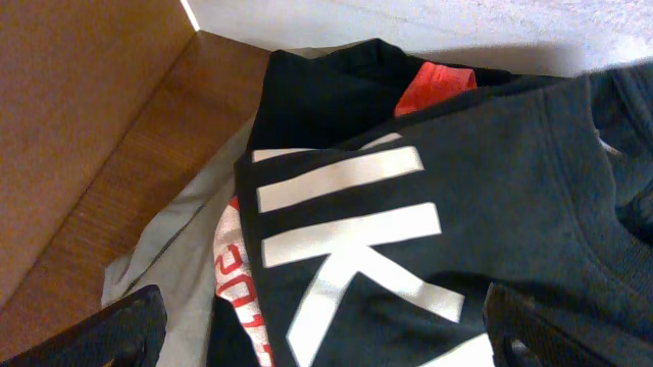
> What is the distance between the camera and the grey fabric at pixel 173,255?
0.248m
> What distance is the red-printed garment at pixel 439,87 from the camera at?
0.226m
> Measure the straight-line distance from the spot at pixel 457,156 to the spot at pixel 562,66.
0.135m
> Estimate the camera's range to the spot at pixel 562,66.
0.232m
> Depth to the spot at pixel 478,275, please.
0.159m
> Guess how far the spot at pixel 495,171 is from the lens.
0.167m
